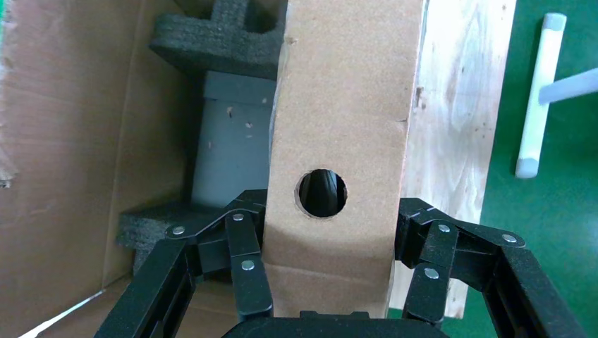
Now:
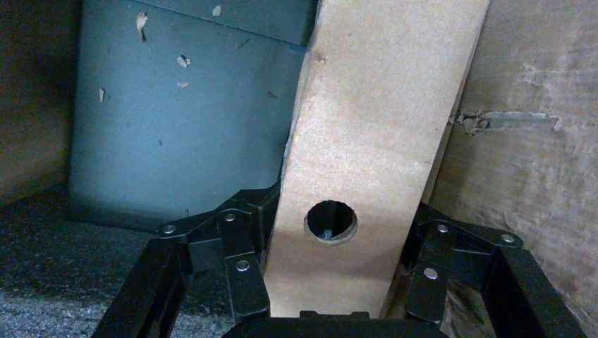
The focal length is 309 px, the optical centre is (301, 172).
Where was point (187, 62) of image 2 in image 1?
[250, 125]
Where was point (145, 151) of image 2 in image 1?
[230, 172]
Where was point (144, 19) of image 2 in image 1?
[230, 107]
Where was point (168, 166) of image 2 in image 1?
[241, 179]
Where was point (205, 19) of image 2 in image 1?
[259, 105]
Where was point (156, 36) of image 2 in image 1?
[236, 115]
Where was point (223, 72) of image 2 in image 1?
[268, 129]
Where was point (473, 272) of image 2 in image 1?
on the gripper
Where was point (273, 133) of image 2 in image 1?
hidden
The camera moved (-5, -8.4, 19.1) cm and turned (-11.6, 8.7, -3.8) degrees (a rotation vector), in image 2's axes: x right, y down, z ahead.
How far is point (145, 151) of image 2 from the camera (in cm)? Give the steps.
In image 1: (230, 172)
Lens distortion: small
Without the rotation = (230, 172) rotated by (11.6, -8.7, 3.8) degrees = (178, 100)
Disparity in y = 100 − 151 = -51 px
Pixels from centre = 100 − 172 = -72 px
Depth = (focal length × move down − pixels from centre × move ahead) ÷ disparity = (309 × (-8.4) − (-72) × 19.1) ÷ (-51) = (-2595.6 − (-1375.2)) ÷ (-51) = -1220.4 ÷ (-51) = 23.9 cm
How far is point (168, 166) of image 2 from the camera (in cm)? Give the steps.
In image 1: (241, 179)
Lens distortion: small
Without the rotation = (241, 179) rotated by (11.6, -8.7, 3.8) degrees = (191, 109)
Disparity in y = 109 − 166 = -57 px
Pixels from centre = 109 − 172 = -63 px
Depth = (focal length × move down − pixels from centre × move ahead) ÷ disparity = (309 × (-8.4) − (-63) × 19.1) ÷ (-57) = (-2595.6 − (-1203.3)) ÷ (-57) = -1392.3 ÷ (-57) = 24.4 cm
